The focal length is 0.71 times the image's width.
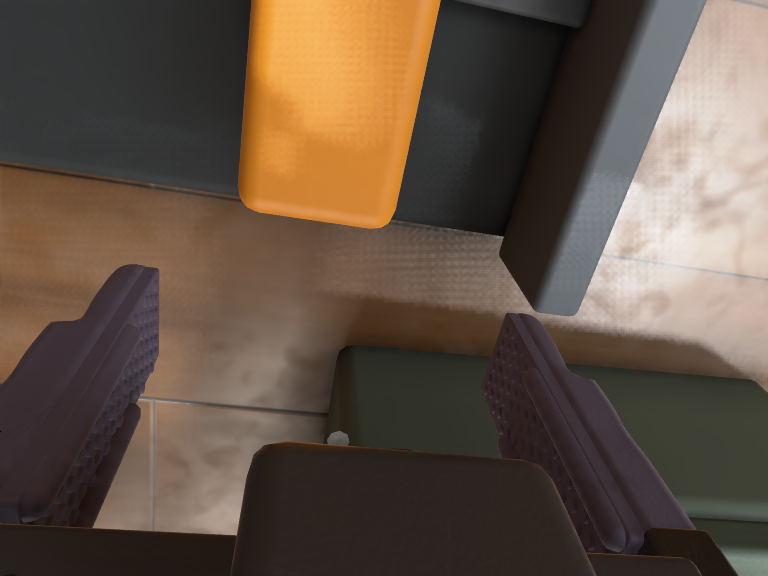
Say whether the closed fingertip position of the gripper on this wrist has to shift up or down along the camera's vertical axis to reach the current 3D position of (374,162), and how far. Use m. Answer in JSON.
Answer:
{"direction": "up", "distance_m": 0.054}

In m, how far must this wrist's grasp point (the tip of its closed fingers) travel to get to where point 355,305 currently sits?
0.172

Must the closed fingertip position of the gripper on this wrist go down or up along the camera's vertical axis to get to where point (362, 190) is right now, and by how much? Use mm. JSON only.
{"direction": "up", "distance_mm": 45}

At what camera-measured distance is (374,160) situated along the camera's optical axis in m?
0.179

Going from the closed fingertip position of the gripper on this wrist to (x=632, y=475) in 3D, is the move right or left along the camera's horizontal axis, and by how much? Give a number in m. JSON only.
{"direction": "right", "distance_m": 0.062}

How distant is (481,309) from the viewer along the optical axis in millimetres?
338

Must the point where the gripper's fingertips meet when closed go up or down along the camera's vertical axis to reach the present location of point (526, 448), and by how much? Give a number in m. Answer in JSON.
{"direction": "down", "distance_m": 0.026}

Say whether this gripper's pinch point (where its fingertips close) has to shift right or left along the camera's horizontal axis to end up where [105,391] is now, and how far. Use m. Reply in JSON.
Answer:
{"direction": "left", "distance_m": 0.037}

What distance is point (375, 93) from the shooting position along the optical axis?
16.9 cm

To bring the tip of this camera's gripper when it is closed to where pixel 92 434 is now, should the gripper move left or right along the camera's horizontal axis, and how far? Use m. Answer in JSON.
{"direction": "left", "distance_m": 0.042}

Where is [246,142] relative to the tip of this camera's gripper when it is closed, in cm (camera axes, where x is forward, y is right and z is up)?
(1.8, -3.0, 5.9)

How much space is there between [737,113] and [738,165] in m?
0.030

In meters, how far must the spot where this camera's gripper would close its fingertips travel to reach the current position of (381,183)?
0.056

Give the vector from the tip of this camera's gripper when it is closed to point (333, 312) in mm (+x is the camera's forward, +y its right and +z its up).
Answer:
(173, -16, -2)

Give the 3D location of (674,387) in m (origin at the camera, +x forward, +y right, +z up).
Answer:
(0.361, 0.190, -0.065)

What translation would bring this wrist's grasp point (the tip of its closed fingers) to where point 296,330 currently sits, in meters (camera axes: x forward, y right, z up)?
(0.176, -0.039, -0.013)

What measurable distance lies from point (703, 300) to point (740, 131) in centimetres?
10.7

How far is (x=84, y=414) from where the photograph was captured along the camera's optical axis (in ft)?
0.311

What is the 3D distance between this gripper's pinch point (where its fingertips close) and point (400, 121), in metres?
0.070

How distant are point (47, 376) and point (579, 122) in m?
0.201
